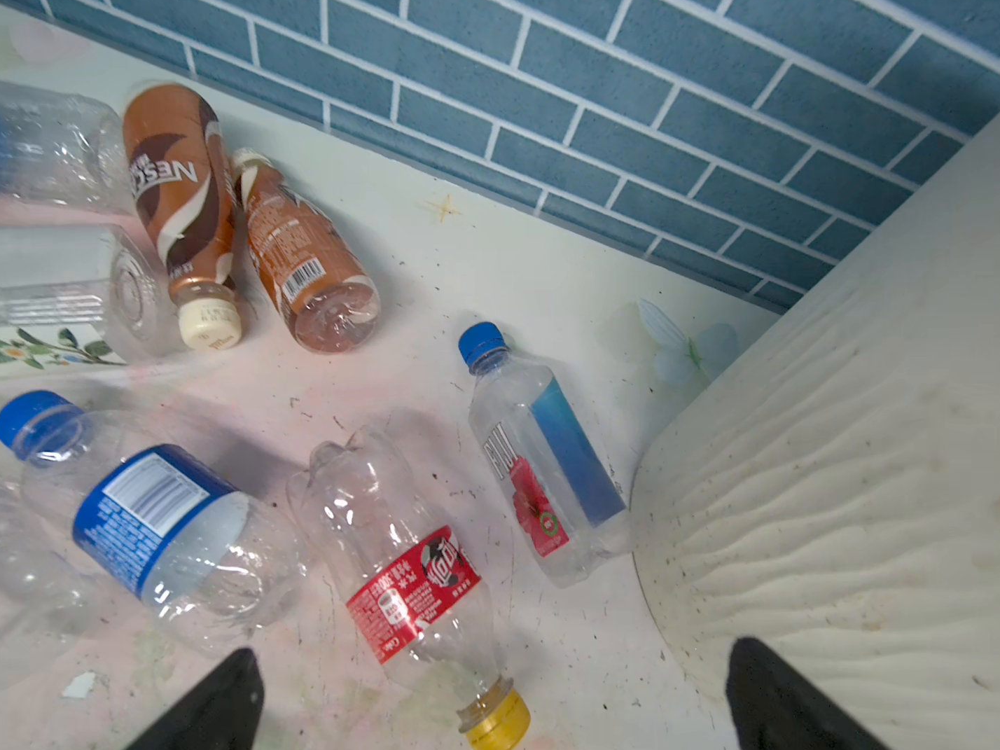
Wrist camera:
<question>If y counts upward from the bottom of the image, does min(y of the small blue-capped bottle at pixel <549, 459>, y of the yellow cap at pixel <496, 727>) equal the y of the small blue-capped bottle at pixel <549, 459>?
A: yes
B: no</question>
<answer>B</answer>
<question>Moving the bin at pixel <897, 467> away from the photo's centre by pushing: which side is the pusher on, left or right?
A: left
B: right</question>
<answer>A</answer>
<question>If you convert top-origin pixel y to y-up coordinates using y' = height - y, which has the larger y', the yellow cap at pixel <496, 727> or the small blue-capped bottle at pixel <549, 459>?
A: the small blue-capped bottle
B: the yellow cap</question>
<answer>A</answer>
